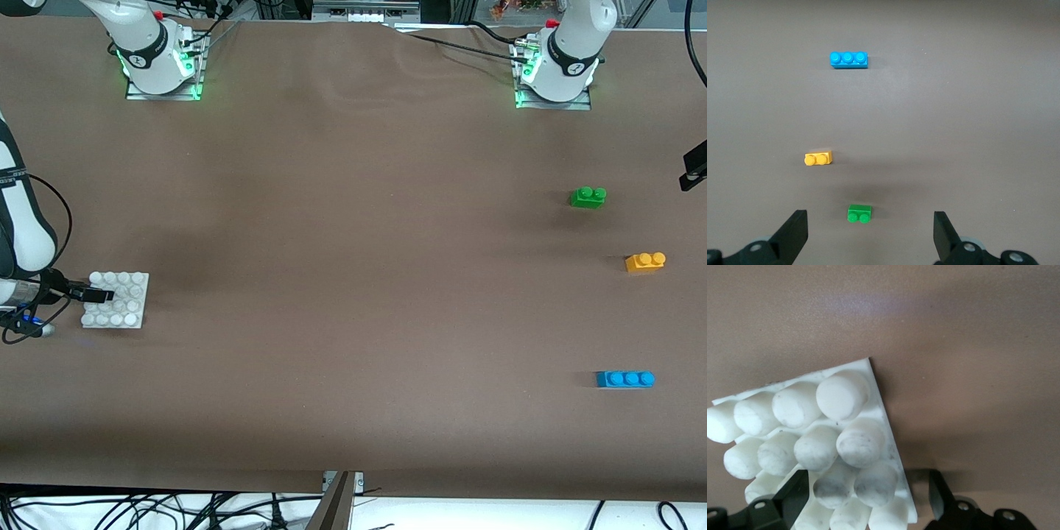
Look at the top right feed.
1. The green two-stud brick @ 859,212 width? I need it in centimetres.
About 6.4 centimetres.
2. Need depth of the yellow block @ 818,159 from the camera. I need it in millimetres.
Estimated at 556 millimetres.
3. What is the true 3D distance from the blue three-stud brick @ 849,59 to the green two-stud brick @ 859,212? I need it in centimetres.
Looks like 41.0 centimetres.
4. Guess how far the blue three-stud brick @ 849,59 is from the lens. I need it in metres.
The depth is 0.543 metres.
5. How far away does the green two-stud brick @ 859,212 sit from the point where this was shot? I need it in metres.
The camera is 0.588 metres from the green two-stud brick @ 859,212.
